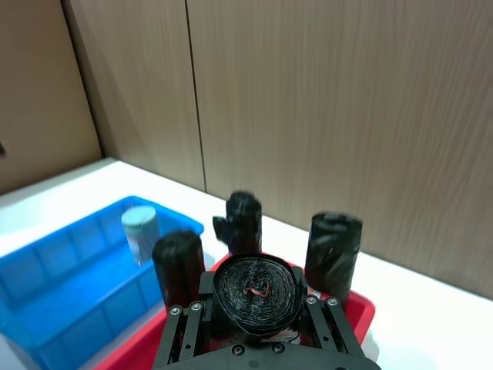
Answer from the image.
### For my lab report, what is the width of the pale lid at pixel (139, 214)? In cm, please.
4.7 cm.

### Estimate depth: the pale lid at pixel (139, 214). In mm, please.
440 mm.

